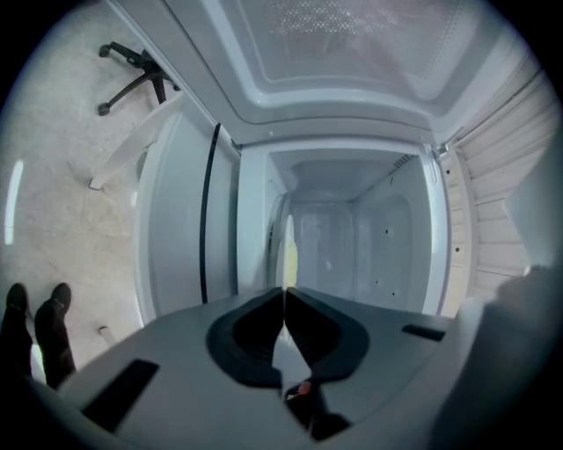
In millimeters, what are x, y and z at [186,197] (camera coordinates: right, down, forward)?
(-75, -20, 90)

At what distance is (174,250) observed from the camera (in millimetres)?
79

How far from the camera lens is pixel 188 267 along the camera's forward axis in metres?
0.088

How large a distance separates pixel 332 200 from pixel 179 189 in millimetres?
321

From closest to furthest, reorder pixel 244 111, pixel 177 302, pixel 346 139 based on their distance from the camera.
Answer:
pixel 177 302
pixel 244 111
pixel 346 139

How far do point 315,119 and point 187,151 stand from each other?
117 millimetres

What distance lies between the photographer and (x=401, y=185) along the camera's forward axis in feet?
0.504

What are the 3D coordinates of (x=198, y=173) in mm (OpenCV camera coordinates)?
(-73, -43, 100)

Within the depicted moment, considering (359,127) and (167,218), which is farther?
(359,127)

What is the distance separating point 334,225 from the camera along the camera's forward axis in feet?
1.108

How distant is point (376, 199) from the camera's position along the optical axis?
0.753 feet

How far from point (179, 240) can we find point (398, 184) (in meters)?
0.272

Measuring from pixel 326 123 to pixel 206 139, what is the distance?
117 mm

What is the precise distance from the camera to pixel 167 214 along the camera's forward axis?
2.94 inches

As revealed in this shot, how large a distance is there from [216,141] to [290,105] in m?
0.081

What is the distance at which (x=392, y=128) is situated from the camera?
0.095 meters

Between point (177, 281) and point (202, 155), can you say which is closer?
point (177, 281)

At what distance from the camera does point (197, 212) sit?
0.100 m

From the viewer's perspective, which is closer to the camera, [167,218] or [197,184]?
[167,218]

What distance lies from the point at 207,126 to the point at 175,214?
3.57 inches

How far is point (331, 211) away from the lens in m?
0.339

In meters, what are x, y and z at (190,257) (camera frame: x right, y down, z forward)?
(-0.073, 0.028, 0.091)

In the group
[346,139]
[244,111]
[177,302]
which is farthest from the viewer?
[346,139]
